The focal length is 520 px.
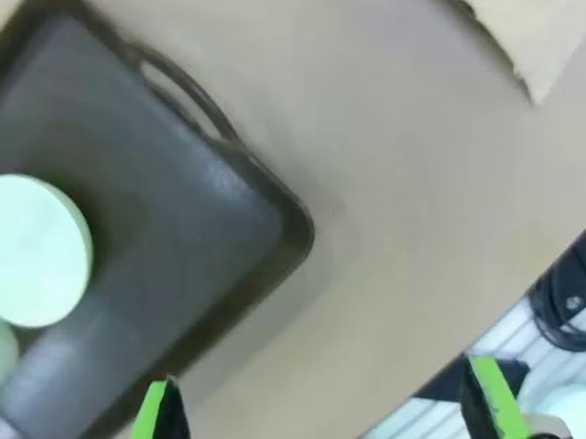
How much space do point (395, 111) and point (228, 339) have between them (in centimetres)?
22.2

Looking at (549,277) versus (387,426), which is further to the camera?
(387,426)

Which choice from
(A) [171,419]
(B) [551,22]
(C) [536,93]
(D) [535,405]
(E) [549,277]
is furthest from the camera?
(D) [535,405]

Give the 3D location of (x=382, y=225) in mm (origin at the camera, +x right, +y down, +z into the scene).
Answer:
(68, 5, 387)

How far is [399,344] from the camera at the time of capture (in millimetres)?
412

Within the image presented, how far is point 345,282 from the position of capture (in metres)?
0.399

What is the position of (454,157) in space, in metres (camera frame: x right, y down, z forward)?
(0.121, -0.046, 0.373)

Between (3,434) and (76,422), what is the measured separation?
0.300 feet

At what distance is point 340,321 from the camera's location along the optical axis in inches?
16.06

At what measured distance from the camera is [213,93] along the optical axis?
366 mm

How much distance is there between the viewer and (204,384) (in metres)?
0.425

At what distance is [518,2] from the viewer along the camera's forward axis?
0.323m

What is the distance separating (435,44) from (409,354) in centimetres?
24.7

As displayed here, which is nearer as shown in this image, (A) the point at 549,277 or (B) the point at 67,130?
(B) the point at 67,130

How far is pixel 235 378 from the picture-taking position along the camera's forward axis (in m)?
0.423

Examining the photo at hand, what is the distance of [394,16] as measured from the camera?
34.9cm

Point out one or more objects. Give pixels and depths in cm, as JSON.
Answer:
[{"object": "tray", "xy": [193, 220], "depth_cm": 38.5}]

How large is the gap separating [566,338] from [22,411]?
1.994ft
